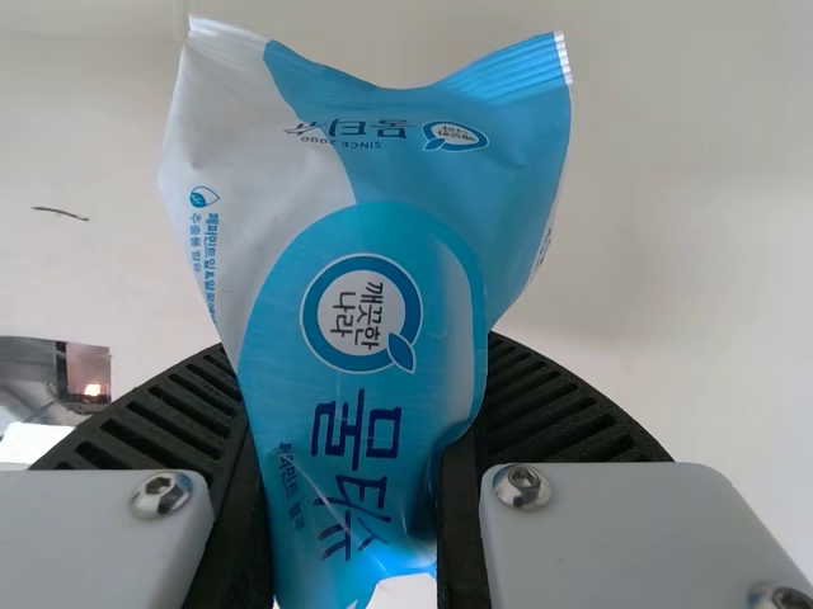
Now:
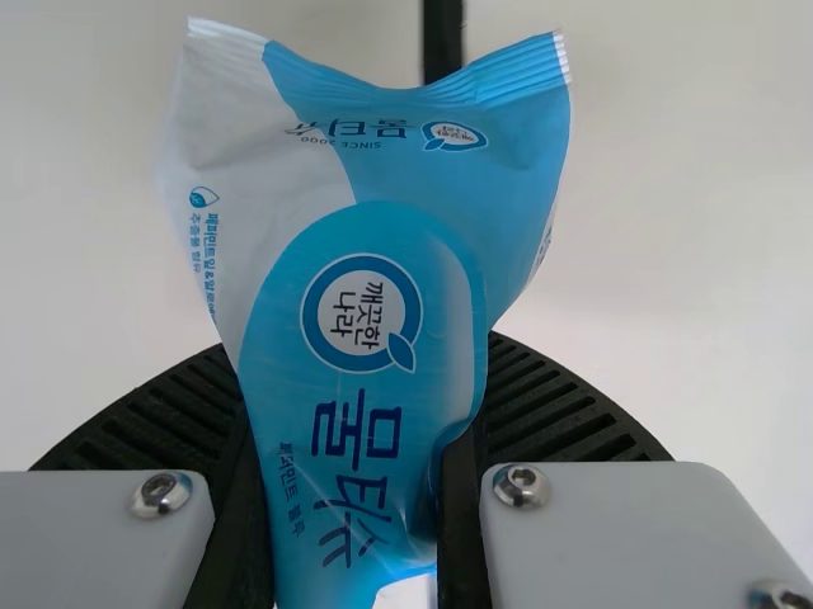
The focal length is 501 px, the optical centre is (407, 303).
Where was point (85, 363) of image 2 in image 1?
[661, 248]
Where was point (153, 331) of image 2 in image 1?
[745, 218]
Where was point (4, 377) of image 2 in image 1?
[566, 256]
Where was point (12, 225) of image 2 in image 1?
[609, 80]
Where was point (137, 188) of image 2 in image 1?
[768, 46]
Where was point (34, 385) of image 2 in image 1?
[598, 267]
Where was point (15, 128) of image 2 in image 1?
out of view
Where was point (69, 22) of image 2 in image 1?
out of view
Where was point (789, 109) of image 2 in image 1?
out of view
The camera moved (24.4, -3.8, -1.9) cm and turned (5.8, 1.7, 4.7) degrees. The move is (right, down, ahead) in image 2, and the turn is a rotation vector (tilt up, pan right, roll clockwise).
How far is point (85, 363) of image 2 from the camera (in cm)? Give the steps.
In image 1: (661, 248)
Lens distortion: small
With the camera's turn undone = (661, 248) rotated by (-5.8, -1.7, -4.7) degrees = (638, 280)
Parallax in x = 638 - 85 = 553 px
Pixels from centre = 638 - 407 = 231 px
Depth = (focal length * move right - pixels from centre * move ahead) / parallax = (501 * 24.4 - 231 * (-1.9)) / 553 = (12224.4 - (-438.9)) / 553 = 12663.3 / 553 = 22.9 cm
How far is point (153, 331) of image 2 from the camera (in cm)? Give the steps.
In image 1: (745, 218)
Lens distortion: small
With the camera's turn undone = (745, 218) rotated by (-5.8, -1.7, -4.7) degrees = (713, 245)
Parallax in x = 713 - 153 = 560 px
Pixels from centre = 713 - 407 = 306 px
Depth = (focal length * move right - pixels from centre * move ahead) / parallax = (501 * 24.4 - 306 * (-1.9)) / 560 = (12224.4 - (-581.4)) / 560 = 12805.8 / 560 = 22.9 cm
